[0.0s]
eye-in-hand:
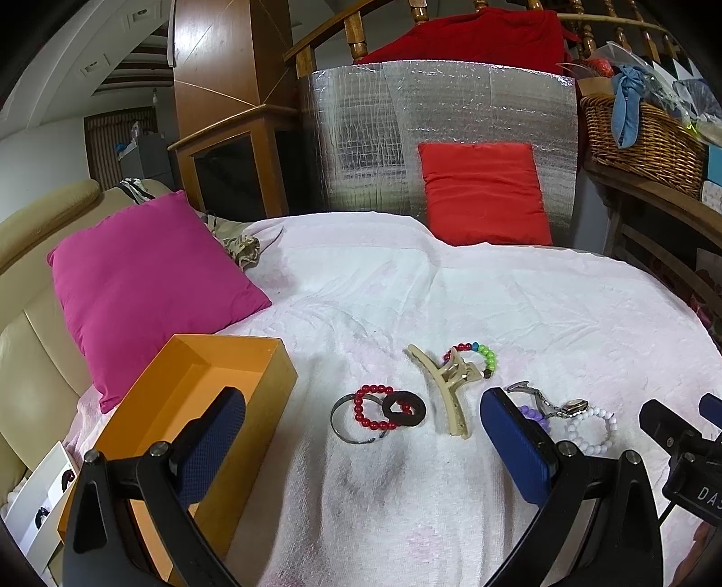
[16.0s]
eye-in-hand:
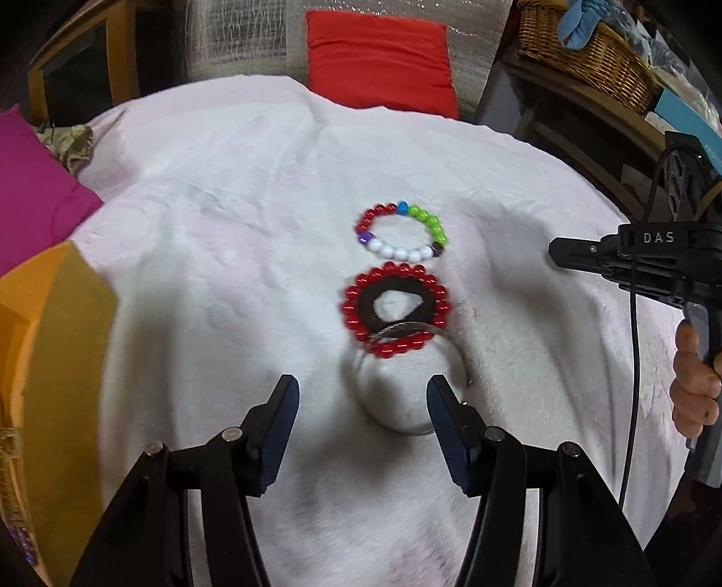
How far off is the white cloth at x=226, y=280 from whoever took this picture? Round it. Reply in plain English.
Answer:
The photo places the white cloth at x=226, y=280 at a depth of 0.16 m.
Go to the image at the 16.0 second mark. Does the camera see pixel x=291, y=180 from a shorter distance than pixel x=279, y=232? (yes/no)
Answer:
No.
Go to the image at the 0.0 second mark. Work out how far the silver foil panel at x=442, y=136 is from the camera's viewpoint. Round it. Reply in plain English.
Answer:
The silver foil panel at x=442, y=136 appears at a camera distance of 0.78 m.
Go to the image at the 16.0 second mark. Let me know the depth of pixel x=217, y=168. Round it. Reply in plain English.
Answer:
The distance between the camera and pixel x=217, y=168 comes out to 0.25 m.
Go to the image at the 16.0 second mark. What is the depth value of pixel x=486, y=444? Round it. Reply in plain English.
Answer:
From where the picture was taken, pixel x=486, y=444 is about 0.07 m away.
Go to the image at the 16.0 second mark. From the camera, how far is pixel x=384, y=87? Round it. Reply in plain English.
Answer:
The estimated depth of pixel x=384, y=87 from the camera is 0.49 m.
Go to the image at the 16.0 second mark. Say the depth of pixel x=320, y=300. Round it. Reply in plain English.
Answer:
The z-distance from the camera to pixel x=320, y=300 is 0.16 m.
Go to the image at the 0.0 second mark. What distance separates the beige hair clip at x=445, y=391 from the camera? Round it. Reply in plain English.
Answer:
The distance from the camera to the beige hair clip at x=445, y=391 is 0.27 m.
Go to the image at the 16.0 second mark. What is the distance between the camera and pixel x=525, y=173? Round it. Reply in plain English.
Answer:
Pixel x=525, y=173 has a depth from the camera of 0.34 m.
